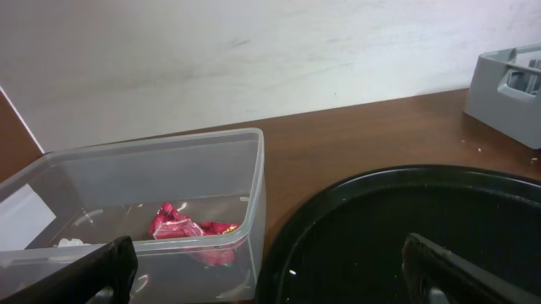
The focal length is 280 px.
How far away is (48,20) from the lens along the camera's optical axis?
0.508m

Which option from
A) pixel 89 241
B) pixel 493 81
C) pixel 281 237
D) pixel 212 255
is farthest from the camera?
pixel 493 81

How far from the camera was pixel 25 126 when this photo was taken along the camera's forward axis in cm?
60.7

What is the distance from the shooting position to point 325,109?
62.0 centimetres

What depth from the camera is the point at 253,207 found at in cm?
22.9

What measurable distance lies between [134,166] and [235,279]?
0.762ft

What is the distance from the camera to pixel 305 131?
0.539 metres

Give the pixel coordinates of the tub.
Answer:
(253, 169)

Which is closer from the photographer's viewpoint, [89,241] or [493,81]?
[89,241]

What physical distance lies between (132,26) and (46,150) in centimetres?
38.3

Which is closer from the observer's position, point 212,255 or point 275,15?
point 212,255

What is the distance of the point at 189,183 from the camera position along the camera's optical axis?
0.395 m

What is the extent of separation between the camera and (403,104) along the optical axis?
0.581m

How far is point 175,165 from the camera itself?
379mm

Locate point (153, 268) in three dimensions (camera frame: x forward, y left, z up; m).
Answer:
(0.225, 0.097, -0.096)

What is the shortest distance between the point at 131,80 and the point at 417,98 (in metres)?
0.612

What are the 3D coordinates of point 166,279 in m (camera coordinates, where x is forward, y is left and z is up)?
(0.236, 0.091, -0.109)

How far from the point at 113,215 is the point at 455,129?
565 mm
